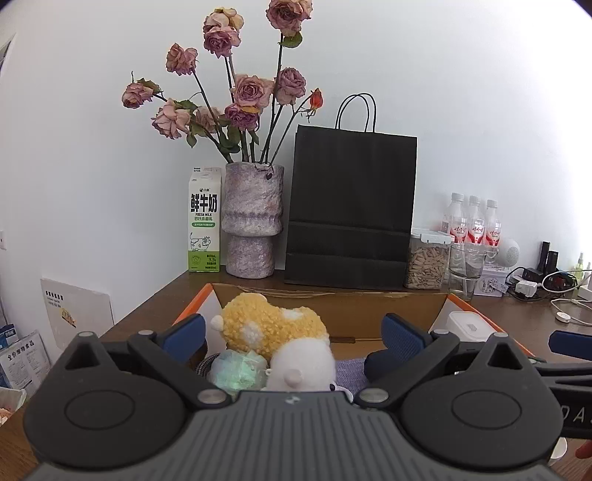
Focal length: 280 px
| true length of the milk carton at (206, 179) | 231 mm |
